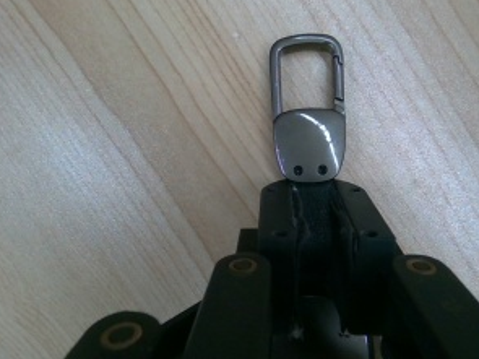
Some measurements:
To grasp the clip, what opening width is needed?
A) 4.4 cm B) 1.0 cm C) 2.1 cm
C)

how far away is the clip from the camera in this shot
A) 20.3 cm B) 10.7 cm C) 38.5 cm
B)

